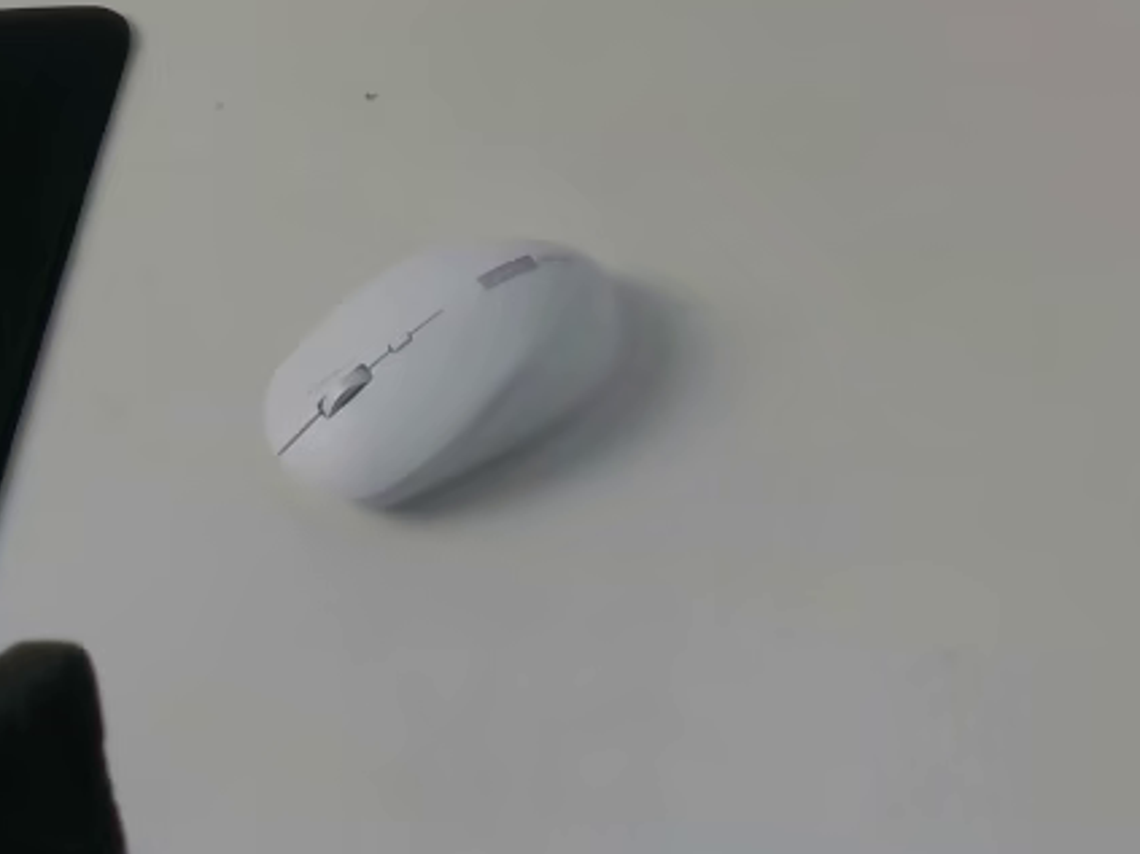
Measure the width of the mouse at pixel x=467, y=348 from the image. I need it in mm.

61 mm

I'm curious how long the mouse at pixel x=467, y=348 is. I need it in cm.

10.1 cm

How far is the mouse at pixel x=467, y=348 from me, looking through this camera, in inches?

16.7 in

